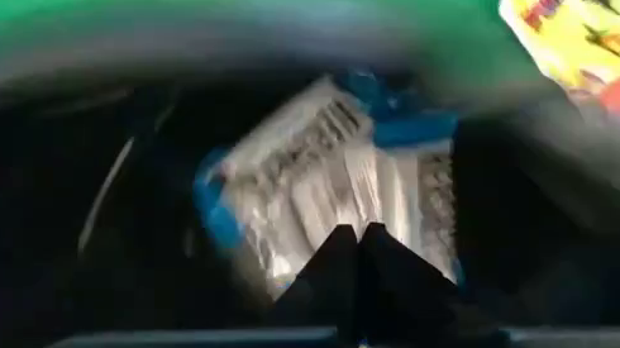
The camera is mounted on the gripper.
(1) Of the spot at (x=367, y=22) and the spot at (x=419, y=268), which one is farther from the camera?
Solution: The spot at (x=367, y=22), I'd say.
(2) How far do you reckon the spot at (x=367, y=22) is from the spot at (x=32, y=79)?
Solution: Around 156 millimetres.
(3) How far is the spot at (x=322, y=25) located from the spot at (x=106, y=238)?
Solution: About 137 millimetres, straight-line.
